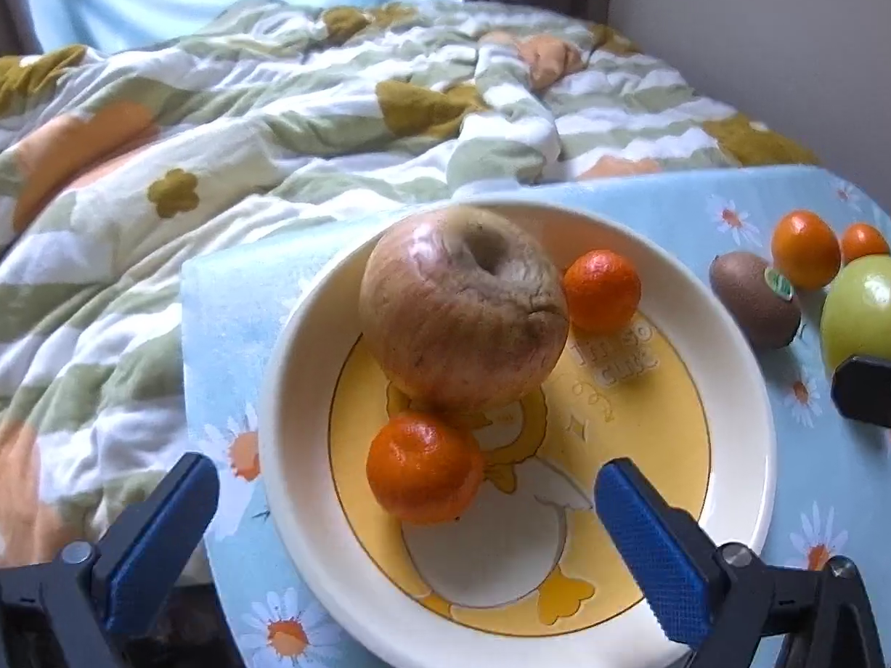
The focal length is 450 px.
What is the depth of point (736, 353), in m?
0.158
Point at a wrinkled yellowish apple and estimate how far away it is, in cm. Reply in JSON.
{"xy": [462, 303], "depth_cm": 12.2}
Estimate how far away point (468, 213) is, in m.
0.147
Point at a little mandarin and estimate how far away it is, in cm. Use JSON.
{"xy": [426, 467], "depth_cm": 12.7}
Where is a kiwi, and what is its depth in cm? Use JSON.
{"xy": [757, 296], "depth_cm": 18.3}
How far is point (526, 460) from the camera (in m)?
0.160
